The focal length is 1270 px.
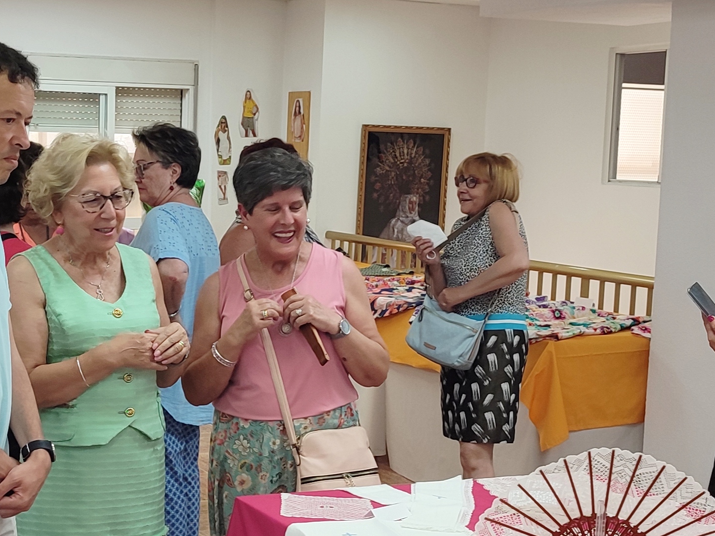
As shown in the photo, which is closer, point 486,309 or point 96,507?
point 96,507

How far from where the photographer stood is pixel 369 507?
2.48 m

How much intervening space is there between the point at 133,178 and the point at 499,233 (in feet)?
8.13

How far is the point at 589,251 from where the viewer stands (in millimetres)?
9844

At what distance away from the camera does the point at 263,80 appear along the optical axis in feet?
33.7

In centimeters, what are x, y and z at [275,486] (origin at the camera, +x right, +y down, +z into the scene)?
(-19, 50, 290)

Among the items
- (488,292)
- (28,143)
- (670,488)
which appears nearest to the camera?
(670,488)

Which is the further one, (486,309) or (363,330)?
(486,309)

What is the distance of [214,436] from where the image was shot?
3.05m

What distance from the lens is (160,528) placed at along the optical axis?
2923 millimetres

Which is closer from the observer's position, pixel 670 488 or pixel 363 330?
pixel 670 488

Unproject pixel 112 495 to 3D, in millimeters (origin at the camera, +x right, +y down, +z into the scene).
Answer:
(-552, 511, 2809)

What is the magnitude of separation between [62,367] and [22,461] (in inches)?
12.9

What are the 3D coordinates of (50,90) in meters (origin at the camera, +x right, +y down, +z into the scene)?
(-2.29, -1.32, 9.47)

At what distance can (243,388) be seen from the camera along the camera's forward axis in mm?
2917

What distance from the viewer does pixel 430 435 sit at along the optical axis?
6.26 meters

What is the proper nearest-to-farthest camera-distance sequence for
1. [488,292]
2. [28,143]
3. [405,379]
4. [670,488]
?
1. [670,488]
2. [28,143]
3. [488,292]
4. [405,379]

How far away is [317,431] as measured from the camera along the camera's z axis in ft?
9.01

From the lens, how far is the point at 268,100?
10.3 meters

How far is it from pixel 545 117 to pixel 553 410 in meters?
4.84

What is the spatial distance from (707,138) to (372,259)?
404 cm

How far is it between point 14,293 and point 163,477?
59 centimetres

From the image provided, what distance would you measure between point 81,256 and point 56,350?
23 centimetres
